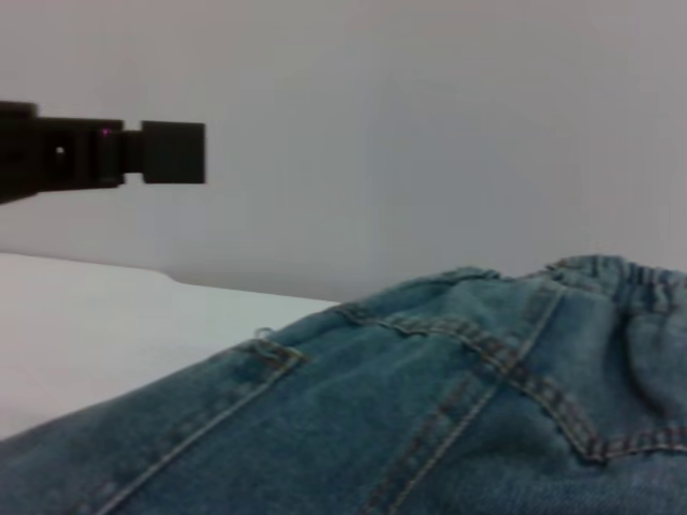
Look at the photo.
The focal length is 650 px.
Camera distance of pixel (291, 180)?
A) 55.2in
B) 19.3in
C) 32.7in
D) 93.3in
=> B) 19.3in
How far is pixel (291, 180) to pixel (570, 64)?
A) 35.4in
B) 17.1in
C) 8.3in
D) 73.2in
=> C) 8.3in
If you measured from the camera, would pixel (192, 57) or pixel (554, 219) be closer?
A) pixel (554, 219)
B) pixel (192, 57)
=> A) pixel (554, 219)
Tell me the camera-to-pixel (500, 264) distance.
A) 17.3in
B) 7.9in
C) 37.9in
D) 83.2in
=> A) 17.3in
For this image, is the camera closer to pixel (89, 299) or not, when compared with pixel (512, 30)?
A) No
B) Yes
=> A) No
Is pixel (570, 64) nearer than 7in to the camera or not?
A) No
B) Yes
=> A) No
